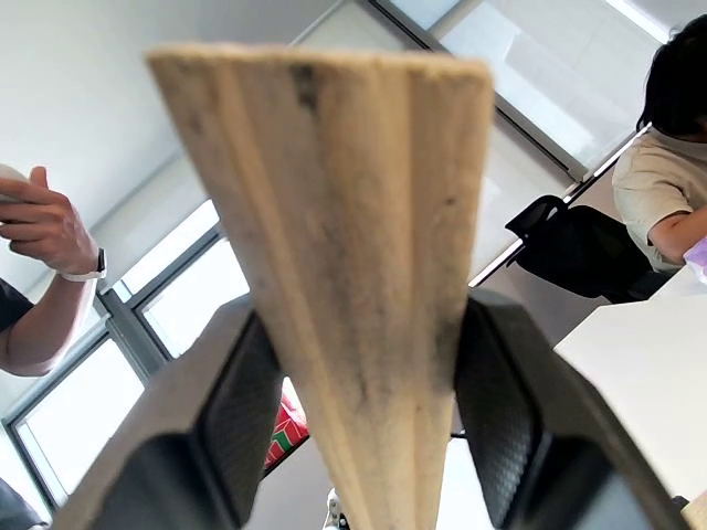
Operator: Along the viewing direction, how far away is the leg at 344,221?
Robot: 5.8 cm
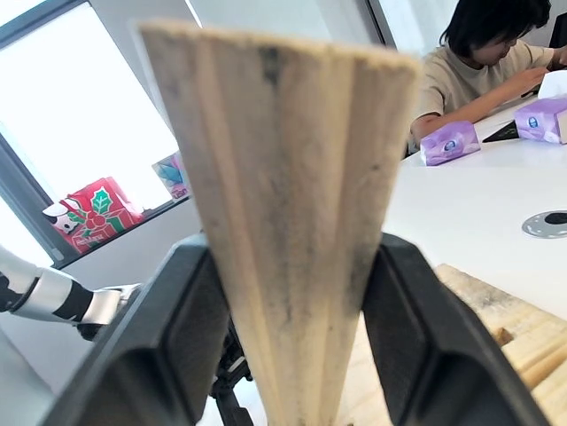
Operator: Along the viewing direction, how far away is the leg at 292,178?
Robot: 5.9 cm
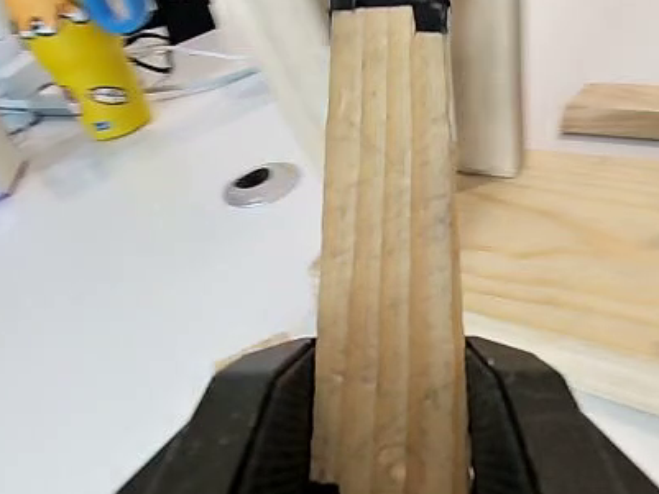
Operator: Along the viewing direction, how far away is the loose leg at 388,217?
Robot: 10.2 cm
